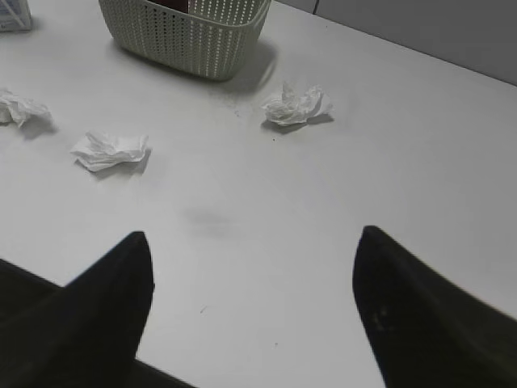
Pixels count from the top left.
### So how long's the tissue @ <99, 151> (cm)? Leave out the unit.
7.1

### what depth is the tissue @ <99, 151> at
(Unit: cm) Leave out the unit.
40.3

